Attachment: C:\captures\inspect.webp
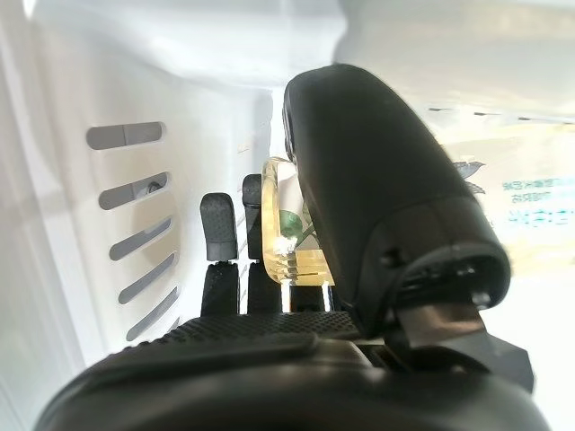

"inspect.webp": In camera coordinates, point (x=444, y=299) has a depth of 5.0 centimetres.
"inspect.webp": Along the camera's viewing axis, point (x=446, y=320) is 4.9 centimetres out.
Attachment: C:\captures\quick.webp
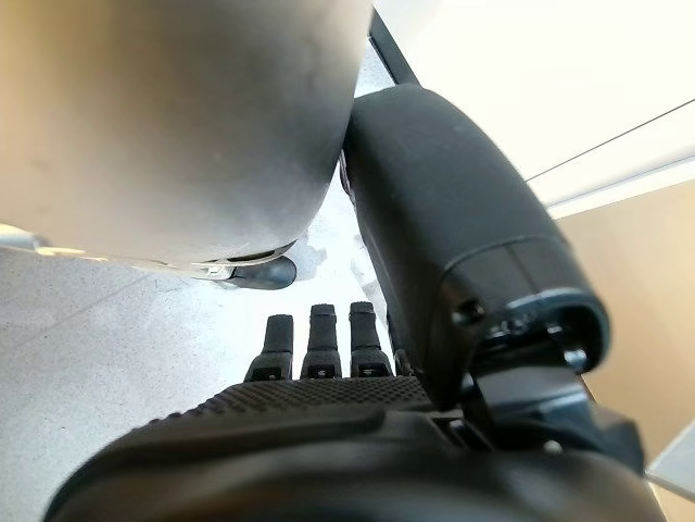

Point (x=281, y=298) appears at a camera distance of 74.8 centimetres.
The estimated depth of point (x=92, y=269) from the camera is 63.1 centimetres.
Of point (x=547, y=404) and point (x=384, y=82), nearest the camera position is point (x=547, y=404).
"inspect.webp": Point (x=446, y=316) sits 4.9 centimetres from the camera.
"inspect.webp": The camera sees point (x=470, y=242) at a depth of 4.5 centimetres.
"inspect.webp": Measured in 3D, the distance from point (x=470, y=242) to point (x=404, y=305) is 1.6 centimetres.
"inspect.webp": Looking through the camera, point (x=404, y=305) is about 5.0 centimetres away.
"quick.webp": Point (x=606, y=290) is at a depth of 69.2 centimetres.
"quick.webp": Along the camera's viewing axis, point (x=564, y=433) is 4.6 centimetres out.
